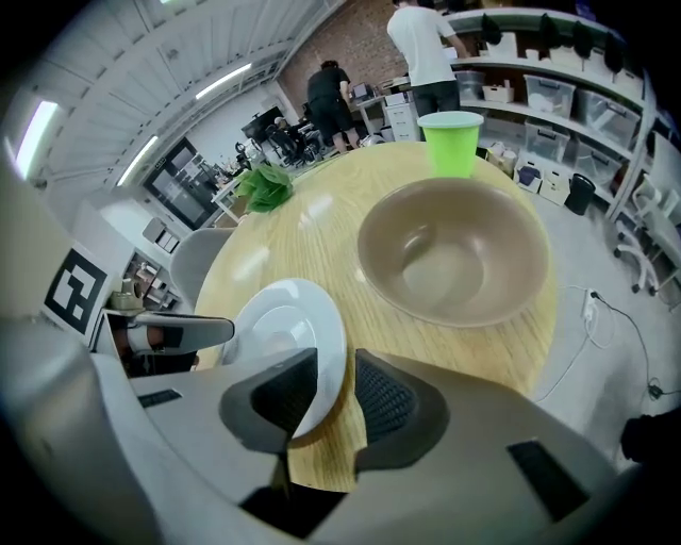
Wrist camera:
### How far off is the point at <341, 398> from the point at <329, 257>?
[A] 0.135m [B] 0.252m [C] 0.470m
A

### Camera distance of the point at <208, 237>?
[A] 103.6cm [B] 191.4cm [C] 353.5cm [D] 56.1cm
D

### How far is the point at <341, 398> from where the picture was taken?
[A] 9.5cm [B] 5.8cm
A

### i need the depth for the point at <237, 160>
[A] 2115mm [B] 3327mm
B

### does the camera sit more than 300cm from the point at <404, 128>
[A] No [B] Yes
A

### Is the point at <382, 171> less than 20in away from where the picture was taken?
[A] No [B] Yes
B

